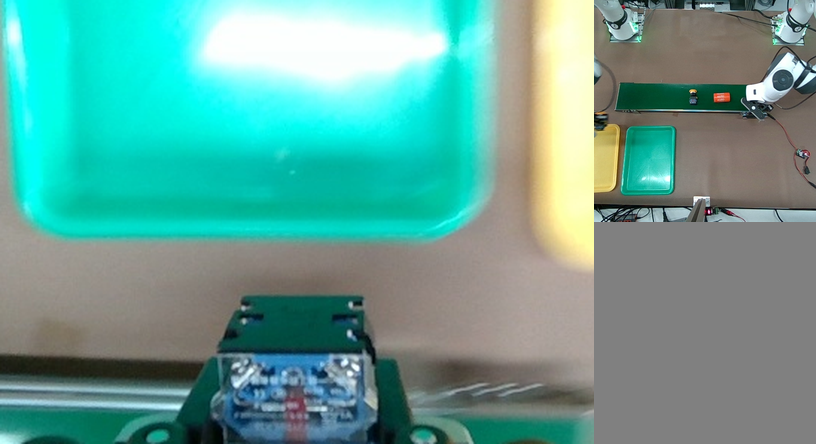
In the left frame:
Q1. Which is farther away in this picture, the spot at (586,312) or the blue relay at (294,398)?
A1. the spot at (586,312)

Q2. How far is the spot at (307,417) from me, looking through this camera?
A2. Somewhere near 5 inches.

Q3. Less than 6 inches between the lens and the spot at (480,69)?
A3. no

